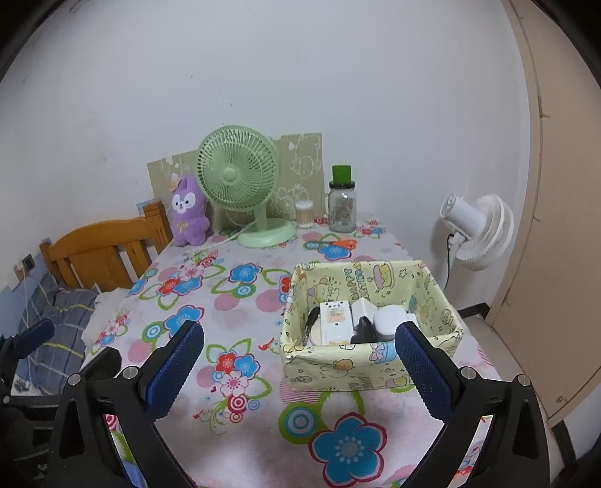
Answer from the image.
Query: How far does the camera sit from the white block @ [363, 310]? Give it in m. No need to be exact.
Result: 0.31
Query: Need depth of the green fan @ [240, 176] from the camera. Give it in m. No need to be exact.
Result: 0.48
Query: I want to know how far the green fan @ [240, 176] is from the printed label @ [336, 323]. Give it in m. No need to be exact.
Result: 0.37
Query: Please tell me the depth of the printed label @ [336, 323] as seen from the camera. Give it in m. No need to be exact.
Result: 0.31
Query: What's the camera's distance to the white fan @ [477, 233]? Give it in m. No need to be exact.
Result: 0.60
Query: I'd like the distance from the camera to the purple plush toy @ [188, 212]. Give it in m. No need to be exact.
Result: 0.63
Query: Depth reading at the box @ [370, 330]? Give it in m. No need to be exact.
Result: 0.27
